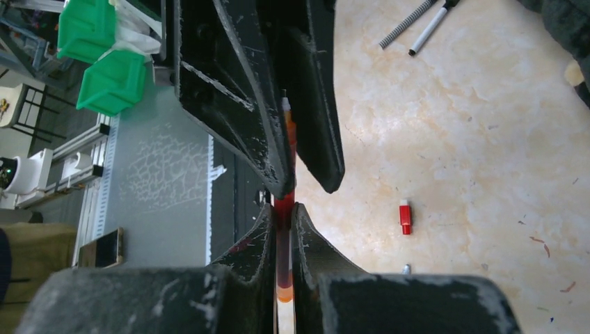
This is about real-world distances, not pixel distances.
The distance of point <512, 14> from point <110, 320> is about 476 millimetres.
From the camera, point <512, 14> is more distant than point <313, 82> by 235 millimetres.
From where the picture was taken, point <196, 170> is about 579 millimetres away.
